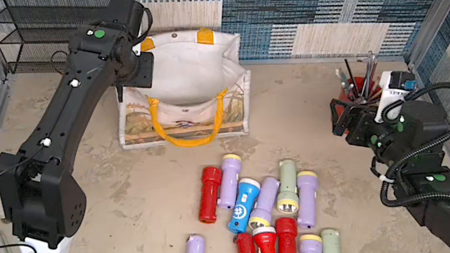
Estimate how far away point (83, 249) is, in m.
0.90
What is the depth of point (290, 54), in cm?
126.4
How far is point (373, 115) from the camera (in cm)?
73.9
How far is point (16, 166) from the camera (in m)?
0.51
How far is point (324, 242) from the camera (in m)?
0.87
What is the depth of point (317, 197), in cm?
94.5
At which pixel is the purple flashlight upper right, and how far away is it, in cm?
(307, 181), 95.3 cm
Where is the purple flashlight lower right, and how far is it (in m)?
(312, 252), 0.862 m
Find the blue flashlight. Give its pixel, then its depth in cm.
(246, 199), 92.6 cm
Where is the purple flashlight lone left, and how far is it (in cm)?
(195, 241), 87.8 cm
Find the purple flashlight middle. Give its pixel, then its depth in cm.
(261, 215), 90.2 cm
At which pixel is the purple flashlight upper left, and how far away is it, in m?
(230, 163), 0.989 m
